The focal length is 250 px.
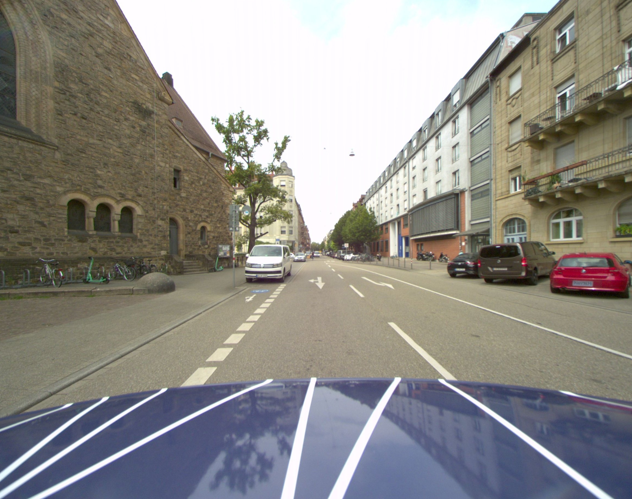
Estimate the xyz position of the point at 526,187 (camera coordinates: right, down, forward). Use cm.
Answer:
(1321, -389, 1581)

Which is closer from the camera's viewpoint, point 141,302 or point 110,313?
point 110,313

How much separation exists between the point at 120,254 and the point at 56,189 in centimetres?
366

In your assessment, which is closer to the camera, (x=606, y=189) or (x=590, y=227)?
(x=606, y=189)

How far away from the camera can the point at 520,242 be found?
18288 mm

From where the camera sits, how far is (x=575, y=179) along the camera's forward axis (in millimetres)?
13739

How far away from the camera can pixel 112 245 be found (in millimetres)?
12332

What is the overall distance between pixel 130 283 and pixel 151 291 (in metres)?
3.85

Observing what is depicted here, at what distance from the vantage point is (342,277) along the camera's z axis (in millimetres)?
16276

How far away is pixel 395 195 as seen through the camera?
46.2 meters

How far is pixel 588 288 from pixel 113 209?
1963 cm

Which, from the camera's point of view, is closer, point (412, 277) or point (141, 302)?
point (141, 302)

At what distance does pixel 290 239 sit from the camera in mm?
55767

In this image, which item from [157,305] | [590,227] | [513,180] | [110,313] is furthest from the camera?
[513,180]

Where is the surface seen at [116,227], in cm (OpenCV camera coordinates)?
(-1021, -112, 1267)

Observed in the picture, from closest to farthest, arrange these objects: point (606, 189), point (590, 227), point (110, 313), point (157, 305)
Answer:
point (110, 313) → point (157, 305) → point (606, 189) → point (590, 227)

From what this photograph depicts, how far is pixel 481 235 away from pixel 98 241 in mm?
27529

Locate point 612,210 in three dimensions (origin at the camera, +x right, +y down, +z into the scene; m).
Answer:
(14.16, -1.85, 12.04)

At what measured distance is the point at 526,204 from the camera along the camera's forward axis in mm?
15732

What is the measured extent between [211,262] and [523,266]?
1661 centimetres

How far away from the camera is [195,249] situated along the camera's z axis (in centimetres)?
1787

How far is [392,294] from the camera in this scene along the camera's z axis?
9.57m

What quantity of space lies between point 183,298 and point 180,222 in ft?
32.6
